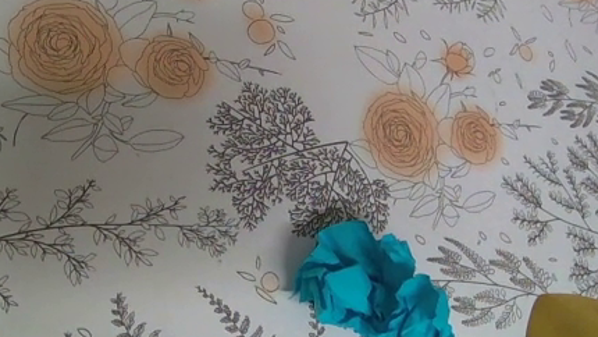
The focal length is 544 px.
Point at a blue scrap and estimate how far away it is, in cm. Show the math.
Position in the image: (380, 293)
Opposite edges: (308, 254), (452, 328)
Size in the image = √((452 − 308)² + (328 − 254)²) = 162 px
True size ≈ 5.6 cm
Distance = focal length × true size / size in the image = 544 × 5.6 / 162 = 18.8 cm
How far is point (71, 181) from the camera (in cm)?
18.8
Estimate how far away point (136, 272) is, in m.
0.188
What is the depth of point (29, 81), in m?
0.192
